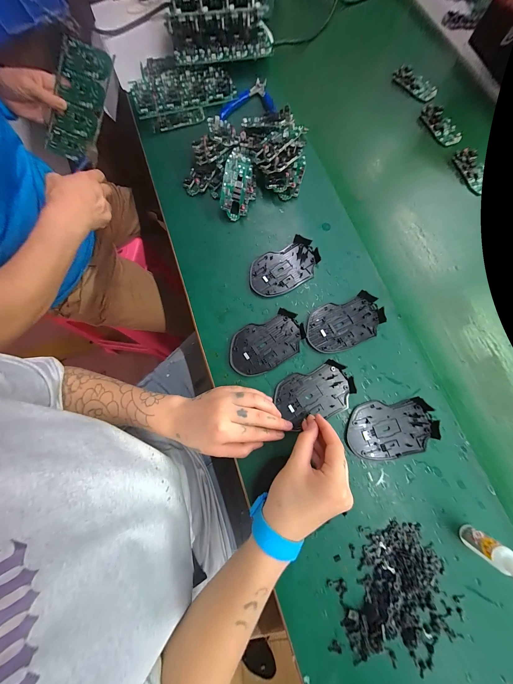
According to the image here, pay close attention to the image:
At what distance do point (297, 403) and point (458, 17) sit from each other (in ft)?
2.949

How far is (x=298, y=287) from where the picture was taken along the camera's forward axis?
0.358m

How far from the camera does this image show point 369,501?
28.8 cm

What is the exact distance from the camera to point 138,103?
1.377ft

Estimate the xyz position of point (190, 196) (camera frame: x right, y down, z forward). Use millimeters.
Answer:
(-120, -262, 408)

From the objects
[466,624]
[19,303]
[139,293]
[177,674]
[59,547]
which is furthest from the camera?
[139,293]

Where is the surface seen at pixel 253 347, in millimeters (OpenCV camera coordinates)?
(-4, 8, 334)

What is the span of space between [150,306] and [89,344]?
2.273 ft

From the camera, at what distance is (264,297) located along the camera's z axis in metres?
0.354

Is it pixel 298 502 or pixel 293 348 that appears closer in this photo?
pixel 298 502

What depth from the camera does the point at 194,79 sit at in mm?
446

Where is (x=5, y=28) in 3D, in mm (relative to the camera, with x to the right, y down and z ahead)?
(-598, -745, 538)

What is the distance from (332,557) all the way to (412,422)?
7.70 inches

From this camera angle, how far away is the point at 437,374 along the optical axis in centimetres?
32.4

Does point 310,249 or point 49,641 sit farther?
point 310,249

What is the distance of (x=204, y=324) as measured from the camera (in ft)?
1.147

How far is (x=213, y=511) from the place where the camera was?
39.2 centimetres

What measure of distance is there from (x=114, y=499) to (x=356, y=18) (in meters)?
0.986

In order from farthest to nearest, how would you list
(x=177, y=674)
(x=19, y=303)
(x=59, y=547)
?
(x=19, y=303)
(x=177, y=674)
(x=59, y=547)

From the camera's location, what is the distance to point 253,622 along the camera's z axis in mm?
222

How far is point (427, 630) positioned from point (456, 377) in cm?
29.9

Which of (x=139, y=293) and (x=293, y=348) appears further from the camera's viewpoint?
(x=139, y=293)

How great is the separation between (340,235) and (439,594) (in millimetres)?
491
